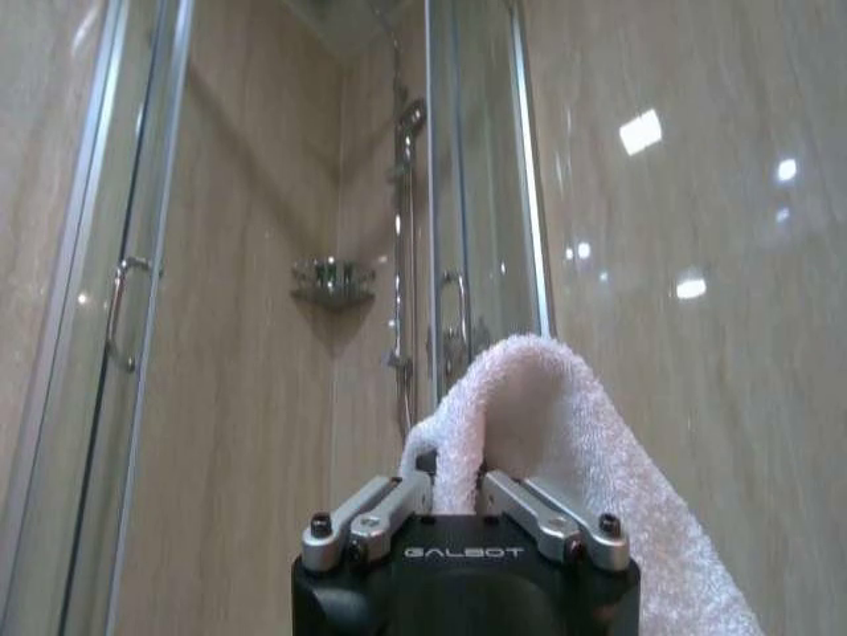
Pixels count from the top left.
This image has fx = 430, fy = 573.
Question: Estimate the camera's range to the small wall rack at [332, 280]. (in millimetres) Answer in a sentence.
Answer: The small wall rack at [332, 280] has a depth from the camera of 1599 millimetres.

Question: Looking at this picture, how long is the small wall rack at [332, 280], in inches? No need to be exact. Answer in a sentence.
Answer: The true length of the small wall rack at [332, 280], not its pixel size, is 11 inches.

